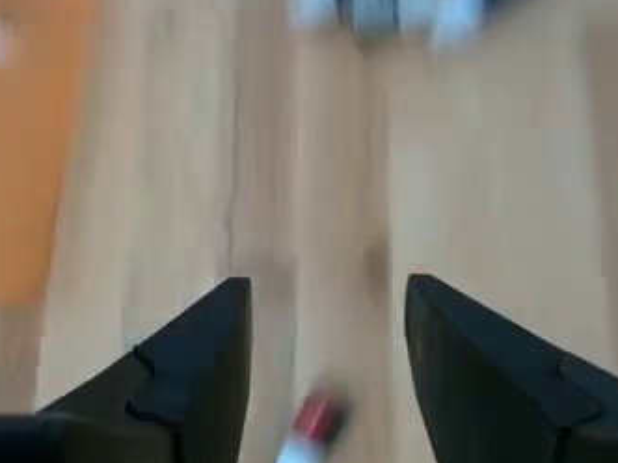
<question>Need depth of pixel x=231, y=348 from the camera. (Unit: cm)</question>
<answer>About 8.3 centimeters</answer>
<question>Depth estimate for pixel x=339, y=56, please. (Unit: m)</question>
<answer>About 0.298 meters</answer>
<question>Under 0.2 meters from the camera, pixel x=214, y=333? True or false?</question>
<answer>True</answer>
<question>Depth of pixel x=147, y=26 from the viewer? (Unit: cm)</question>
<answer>About 32.5 centimeters</answer>
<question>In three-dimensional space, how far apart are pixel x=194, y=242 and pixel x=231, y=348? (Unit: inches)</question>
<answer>About 8.4 inches</answer>
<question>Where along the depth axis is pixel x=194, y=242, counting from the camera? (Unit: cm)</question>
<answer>About 29.2 centimeters</answer>
